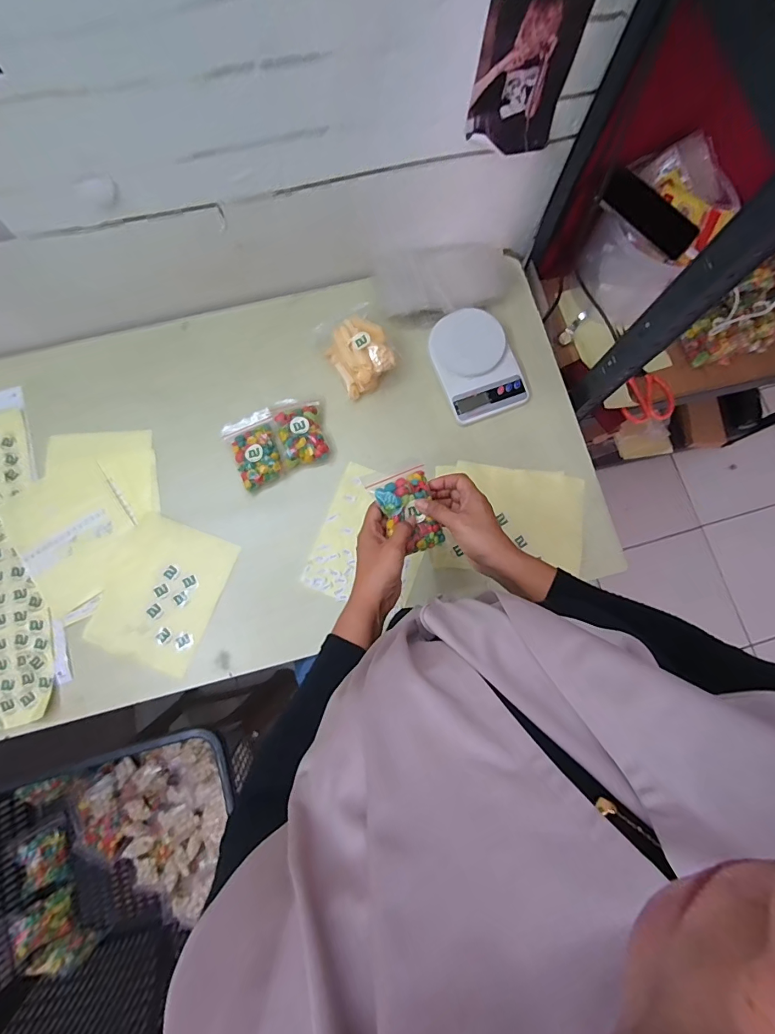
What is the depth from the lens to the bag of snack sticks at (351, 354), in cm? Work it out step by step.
Edges: (335, 320), (375, 390)
Real size across the view ≈ 13.2 cm
Size in pixels = √((375 − 335)² + (390 − 320)²) = 81 px
Focal length ≈ 430 px
Distance = focal length × real size / size in pixels = 430 × 13.2 / 81 = 70.1 cm
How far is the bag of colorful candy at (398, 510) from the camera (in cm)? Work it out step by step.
Edges: (395, 474), (422, 551)
Real size across the view ≈ 10.1 cm
Size in pixels = √((422 − 395)² + (551 − 474)²) = 82 px
Distance = focal length × real size / size in pixels = 430 × 10.1 / 82 = 53.0 cm
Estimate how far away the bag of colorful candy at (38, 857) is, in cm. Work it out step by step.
Edges: (62, 824), (22, 899)
Real size across the view ≈ 15.9 cm
Size in pixels = √((62 − 22)² + (899 − 824)²) = 85 px
Distance = focal length × real size / size in pixels = 430 × 15.9 / 85 = 80.4 cm
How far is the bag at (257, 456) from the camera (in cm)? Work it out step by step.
Edges: (243, 418), (271, 483)
Real size across the view ≈ 11.4 cm
Size in pixels = √((271 − 243)² + (483 − 418)²) = 71 px
Distance = focal length × real size / size in pixels = 430 × 11.4 / 71 = 69.0 cm
